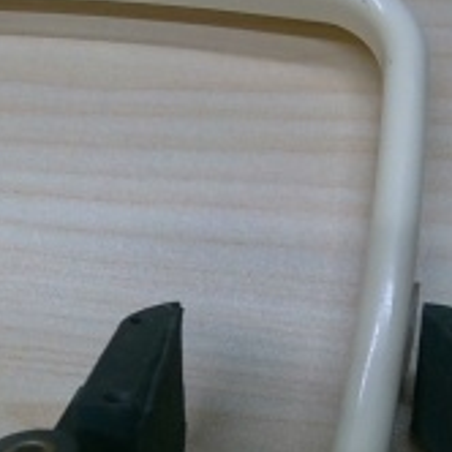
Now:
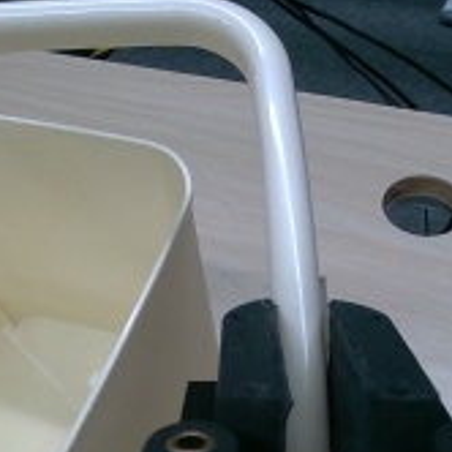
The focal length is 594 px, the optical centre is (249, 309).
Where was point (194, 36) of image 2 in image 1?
moved
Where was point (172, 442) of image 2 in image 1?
on the gripper
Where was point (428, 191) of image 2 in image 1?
out of view
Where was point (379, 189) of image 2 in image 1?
out of view
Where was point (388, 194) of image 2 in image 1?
out of view
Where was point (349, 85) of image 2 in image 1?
out of view
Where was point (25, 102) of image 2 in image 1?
out of view
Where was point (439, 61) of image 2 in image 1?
out of view
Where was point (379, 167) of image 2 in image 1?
out of view
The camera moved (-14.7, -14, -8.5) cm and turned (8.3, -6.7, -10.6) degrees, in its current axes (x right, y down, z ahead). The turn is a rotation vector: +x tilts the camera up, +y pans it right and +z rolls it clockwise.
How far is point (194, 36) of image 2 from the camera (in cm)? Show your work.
In image 1: it moved, so can't triangulate
Estimated depth ≈ 15.2 cm
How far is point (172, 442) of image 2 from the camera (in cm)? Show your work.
In image 1: it moves with the camera, so can't triangulate
Estimated depth ≈ 7.0 cm
